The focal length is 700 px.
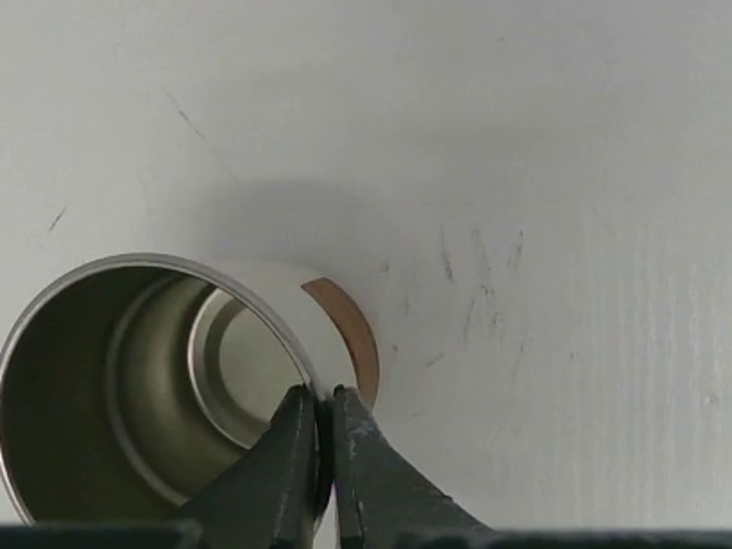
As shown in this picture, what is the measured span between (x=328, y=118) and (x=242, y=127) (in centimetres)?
3.3

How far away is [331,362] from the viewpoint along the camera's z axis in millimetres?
160

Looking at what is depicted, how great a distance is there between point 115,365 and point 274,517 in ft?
0.361

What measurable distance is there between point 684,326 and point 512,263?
0.048 meters

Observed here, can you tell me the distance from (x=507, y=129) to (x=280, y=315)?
96mm

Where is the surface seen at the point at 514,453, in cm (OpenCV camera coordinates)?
(4.4, 5.3, 20.5)

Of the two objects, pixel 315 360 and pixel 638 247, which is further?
pixel 638 247

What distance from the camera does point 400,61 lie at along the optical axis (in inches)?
8.41

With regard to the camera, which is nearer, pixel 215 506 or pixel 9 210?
pixel 215 506

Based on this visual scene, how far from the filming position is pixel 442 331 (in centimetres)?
21.3

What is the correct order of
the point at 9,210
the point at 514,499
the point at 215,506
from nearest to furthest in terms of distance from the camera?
the point at 215,506 → the point at 514,499 → the point at 9,210

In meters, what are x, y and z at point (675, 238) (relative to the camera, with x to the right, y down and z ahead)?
(0.080, -0.009, 0.185)

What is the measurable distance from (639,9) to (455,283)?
0.086 m

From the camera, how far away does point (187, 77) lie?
24.7 cm

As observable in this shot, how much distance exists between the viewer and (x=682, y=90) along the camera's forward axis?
0.599 ft

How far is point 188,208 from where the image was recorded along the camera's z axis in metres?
0.250

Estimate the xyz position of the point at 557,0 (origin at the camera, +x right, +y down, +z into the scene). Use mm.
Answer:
(51, -73, 194)

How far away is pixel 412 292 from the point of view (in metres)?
0.216

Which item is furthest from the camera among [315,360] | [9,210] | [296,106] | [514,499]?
[9,210]

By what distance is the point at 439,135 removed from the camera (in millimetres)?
210

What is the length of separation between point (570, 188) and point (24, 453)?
0.153m

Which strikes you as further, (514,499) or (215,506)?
(514,499)

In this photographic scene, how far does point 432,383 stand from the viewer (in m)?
0.215
